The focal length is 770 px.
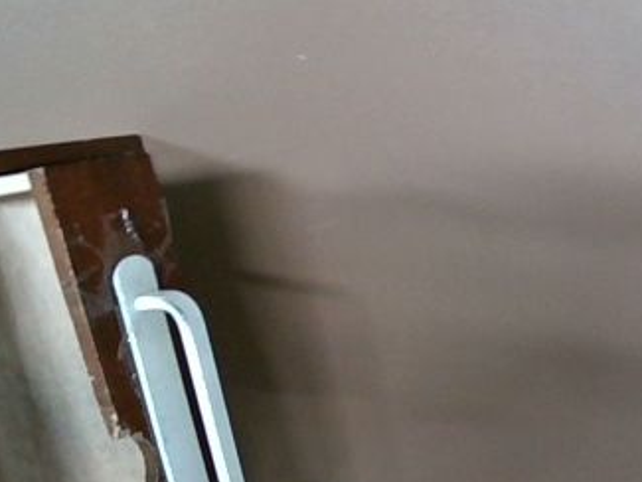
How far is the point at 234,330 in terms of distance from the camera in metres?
0.611

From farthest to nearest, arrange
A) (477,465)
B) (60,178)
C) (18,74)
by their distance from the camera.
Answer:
(18,74) → (477,465) → (60,178)

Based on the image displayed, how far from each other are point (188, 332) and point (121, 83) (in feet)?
0.837

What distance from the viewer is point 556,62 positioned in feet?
1.475

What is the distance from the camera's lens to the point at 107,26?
1.960ft

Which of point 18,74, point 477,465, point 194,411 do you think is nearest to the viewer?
point 194,411

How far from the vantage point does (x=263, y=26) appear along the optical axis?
537 mm

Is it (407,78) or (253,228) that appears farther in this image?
(253,228)

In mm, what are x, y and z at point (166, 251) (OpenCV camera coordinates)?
(-88, 8, 466)

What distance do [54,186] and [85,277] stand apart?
47 mm

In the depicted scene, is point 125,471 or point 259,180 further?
point 259,180

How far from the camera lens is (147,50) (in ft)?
1.922

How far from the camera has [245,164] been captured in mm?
569

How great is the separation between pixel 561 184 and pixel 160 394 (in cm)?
26.7

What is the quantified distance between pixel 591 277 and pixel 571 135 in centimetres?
9.0

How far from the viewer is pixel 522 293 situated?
49.1cm

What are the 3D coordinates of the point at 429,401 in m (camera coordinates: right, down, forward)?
(0.078, 0.117, 0.542)

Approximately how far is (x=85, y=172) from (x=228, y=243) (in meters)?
0.184

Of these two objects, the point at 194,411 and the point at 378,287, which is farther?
the point at 378,287

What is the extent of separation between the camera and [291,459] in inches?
24.23

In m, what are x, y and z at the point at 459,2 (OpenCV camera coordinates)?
(0.084, -0.143, 0.470)

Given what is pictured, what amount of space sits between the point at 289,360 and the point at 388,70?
9.06 inches

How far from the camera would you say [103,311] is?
0.417 metres
